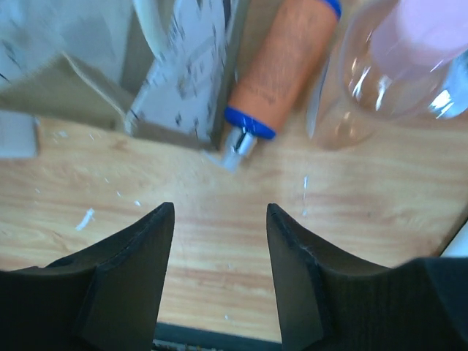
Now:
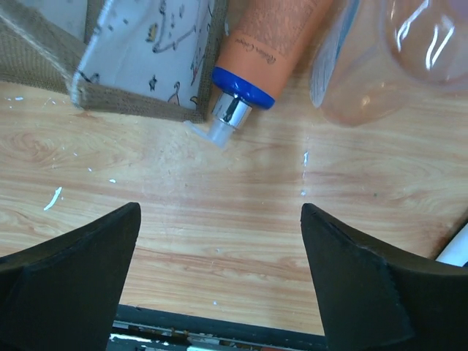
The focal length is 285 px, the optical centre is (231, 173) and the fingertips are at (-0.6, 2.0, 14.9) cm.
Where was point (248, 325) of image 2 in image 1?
[257, 339]
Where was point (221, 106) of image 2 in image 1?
[232, 138]
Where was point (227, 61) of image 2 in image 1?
[236, 102]
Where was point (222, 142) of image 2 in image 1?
[233, 168]
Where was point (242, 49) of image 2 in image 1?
[248, 93]
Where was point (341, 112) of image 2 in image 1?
[327, 141]
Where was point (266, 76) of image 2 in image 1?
[268, 113]
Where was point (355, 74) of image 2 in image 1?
[332, 112]
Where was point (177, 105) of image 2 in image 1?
[196, 138]
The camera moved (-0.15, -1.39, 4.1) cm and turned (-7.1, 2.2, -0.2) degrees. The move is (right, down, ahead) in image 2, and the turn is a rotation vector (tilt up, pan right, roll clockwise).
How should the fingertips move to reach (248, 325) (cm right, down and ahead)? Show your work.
Same point in image 1: (257, 339)
Lens distortion: small
With the camera's turn undone = (257, 339) rotated by (7.1, -2.2, 0.2) degrees = (244, 294)
Disparity in y = 294 − 325 = -31 px
Pixels from centre = 294 − 173 = 121 px
Depth = (focal length × move down − pixels from centre × move ahead) ÷ disparity = (285 × (-1.39) − 121 × 4.1) ÷ (-31) = (-396.15 − 496.1) ÷ (-31) = -892.25 ÷ (-31) = 28.8 cm
Right of the camera = (x − centre x) × depth ÷ focal length = (248 − 231) × 28.8 ÷ 285 = 1.7 cm
Down from the camera = (y − centre y) × depth ÷ focal length = (325 − 173) × 28.8 ÷ 285 = 15.4 cm
From the fingertips = (right, down, depth) − fingertips = (1.7, 15.4, 28.8) − (-0.6, 2.0, 14.9) = (2.3, 13.4, 13.9) cm
Would closing now pinch that exact spot? no
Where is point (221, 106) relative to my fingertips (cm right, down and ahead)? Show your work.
Same point in image 1: (232, 138)
Lens distortion: small
With the camera's turn undone = (232, 138) rotated by (7.1, -2.2, 0.2) degrees = (221, 101)
Disparity in y = 101 − 106 = -5 px, too small to triangulate
Estimated depth ≈ 22.3 cm
Right of the camera = (x − centre x) × depth ÷ focal length = (221 − 231) × 22.3 ÷ 285 = -0.8 cm
Down from the camera = (y − centre y) × depth ÷ focal length = (106 − 173) × 22.3 ÷ 285 = -5.2 cm
From the fingertips = (right, down, depth) − fingertips = (-0.8, -5.2, 22.3) − (-0.6, 2.0, 14.9) = (-0.2, -7.2, 7.4) cm
Would closing now pinch that exact spot? no
